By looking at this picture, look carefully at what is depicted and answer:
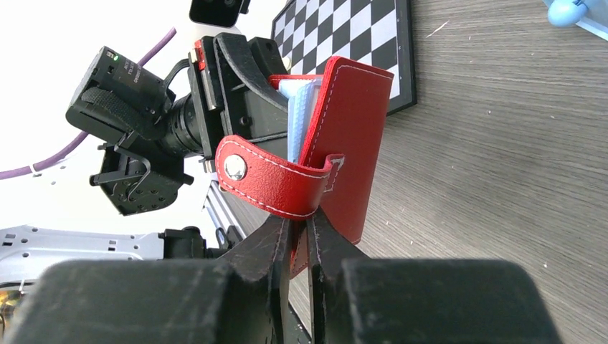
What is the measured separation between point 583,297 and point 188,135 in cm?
29.5

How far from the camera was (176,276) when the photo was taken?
3.3 centimetres

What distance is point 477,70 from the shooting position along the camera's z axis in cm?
26.8

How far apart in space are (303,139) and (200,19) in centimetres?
16.0

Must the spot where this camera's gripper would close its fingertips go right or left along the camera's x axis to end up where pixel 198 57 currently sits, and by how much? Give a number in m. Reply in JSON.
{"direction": "left", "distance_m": 0.072}

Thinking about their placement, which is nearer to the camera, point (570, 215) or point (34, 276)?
point (570, 215)

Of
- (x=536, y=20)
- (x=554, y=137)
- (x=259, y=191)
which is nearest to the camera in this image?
(x=259, y=191)

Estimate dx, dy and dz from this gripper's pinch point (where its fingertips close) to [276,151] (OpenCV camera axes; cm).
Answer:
(-1.7, -3.2, 6.3)

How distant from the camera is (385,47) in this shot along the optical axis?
34.0cm

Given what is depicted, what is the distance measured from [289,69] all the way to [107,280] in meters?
0.522

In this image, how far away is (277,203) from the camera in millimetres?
110

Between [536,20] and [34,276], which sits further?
[34,276]

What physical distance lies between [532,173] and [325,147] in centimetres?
17.8

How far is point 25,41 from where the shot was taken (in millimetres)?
529

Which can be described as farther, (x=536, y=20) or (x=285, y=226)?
(x=536, y=20)

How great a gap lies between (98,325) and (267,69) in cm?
21.6

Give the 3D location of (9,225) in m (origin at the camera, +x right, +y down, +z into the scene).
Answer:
(-0.323, 0.057, 0.335)

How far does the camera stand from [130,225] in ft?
2.420

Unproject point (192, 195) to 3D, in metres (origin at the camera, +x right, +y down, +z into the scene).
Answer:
(-0.290, 0.057, 0.793)

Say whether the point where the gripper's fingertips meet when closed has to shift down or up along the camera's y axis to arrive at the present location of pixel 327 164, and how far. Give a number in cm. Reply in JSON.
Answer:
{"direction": "up", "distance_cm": 2.0}

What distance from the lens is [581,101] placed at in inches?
8.03

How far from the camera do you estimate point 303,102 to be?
0.439 feet

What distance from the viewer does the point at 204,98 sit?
222mm

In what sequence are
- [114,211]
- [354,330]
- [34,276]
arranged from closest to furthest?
[354,330] → [114,211] → [34,276]

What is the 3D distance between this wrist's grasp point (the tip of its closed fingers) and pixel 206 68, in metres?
0.129

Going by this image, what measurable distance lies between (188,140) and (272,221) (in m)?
0.183

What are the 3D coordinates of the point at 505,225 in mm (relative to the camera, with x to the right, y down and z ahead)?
(147, 39, 226)
